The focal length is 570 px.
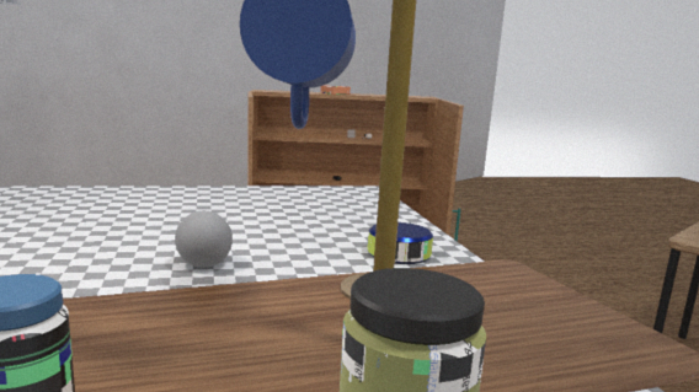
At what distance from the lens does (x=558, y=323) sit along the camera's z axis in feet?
1.910

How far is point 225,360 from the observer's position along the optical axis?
465 mm

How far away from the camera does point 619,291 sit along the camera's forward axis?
2687mm

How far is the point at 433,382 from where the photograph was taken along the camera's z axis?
262 millimetres

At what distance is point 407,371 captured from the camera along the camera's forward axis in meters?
0.261

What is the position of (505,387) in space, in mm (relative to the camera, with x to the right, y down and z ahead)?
(123, 153, 455)

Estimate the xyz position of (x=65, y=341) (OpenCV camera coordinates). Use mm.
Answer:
(-182, 93, 351)

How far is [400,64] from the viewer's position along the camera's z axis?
0.441 meters

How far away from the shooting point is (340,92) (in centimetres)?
220.4

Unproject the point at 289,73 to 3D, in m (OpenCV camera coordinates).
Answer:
(-0.047, -0.095, 0.446)

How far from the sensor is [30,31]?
2411mm

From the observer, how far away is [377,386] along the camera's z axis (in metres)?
0.268
